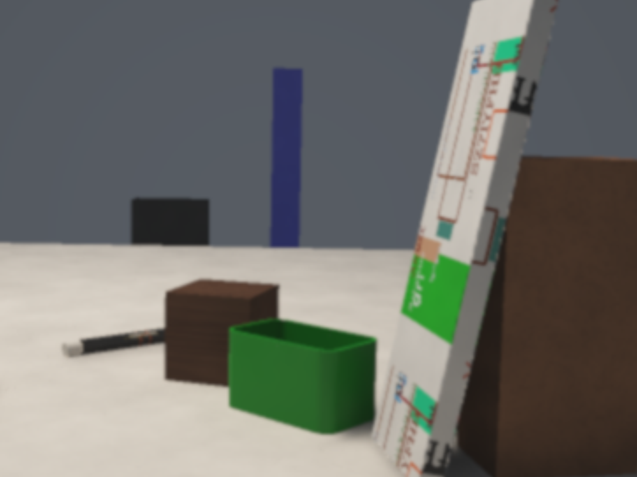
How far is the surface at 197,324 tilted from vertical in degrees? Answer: 0 deg
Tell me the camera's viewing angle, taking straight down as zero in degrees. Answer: 83 deg
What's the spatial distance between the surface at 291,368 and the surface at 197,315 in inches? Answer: 3.5 inches
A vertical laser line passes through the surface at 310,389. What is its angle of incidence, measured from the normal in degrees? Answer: 90 deg
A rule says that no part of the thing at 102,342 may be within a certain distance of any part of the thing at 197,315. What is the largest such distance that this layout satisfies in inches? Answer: 1.8 inches
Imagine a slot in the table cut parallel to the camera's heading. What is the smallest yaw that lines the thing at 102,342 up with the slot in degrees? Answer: 49 deg
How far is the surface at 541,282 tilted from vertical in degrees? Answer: 0 deg
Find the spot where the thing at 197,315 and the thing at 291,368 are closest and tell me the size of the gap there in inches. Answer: 0.4 inches
